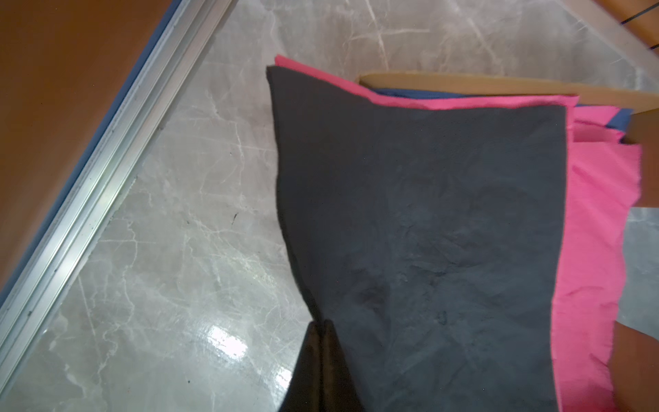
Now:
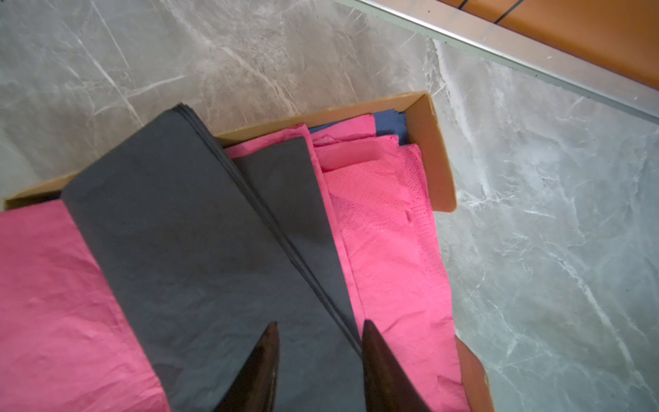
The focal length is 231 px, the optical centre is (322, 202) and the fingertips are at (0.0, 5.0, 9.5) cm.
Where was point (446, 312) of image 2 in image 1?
[615, 297]
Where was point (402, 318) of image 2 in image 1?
[586, 288]
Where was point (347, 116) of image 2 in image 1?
[596, 102]
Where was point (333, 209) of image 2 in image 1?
[570, 175]
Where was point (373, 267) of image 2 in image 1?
[577, 235]
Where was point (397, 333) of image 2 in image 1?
[575, 300]
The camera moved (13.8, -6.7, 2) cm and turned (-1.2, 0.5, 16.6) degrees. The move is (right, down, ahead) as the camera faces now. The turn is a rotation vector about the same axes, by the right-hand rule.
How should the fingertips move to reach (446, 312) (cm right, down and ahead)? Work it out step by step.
In image 1: (615, 297)
Lens distortion: small
With the camera's turn undone = (615, 297) rotated by (1.2, -0.5, -16.6) degrees = (622, 205)
Shift in x = 622 - 446 = 176 px
Pixels from centre = 622 - 322 = 300 px
Depth = (focal length * move right - pixels from centre * move ahead) / shift = (231 * 13.8 - 300 * 2) / 176 = (3187.8 - 600) / 176 = 2587.8 / 176 = 14.7 cm
Right of the camera: about 7.9 cm
Down from the camera: about 6.6 cm
From the fingertips = (right, down, depth) - fingertips = (7.9, 6.6, 14.7) - (0.0, 5.0, 9.5) = (7.9, 1.6, 5.2) cm
Is that point where the fingertips would close? no
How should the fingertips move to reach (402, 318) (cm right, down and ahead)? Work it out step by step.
In image 1: (586, 288)
Lens distortion: small
With the camera's turn undone = (586, 288) rotated by (1.2, -0.5, -16.6) degrees = (593, 204)
Shift in x = 593 - 402 = 191 px
Pixels from centre = 593 - 322 = 271 px
Depth = (focal length * move right - pixels from centre * move ahead) / shift = (231 * 13.8 - 271 * 2) / 191 = (3187.8 - 542) / 191 = 2645.8 / 191 = 13.9 cm
Right of the camera: about 4.8 cm
Down from the camera: about 6.5 cm
From the fingertips = (right, down, depth) - fingertips = (4.8, 6.5, 13.9) - (0.0, 5.0, 9.5) = (4.8, 1.5, 4.4) cm
Is that point where the fingertips would close? no
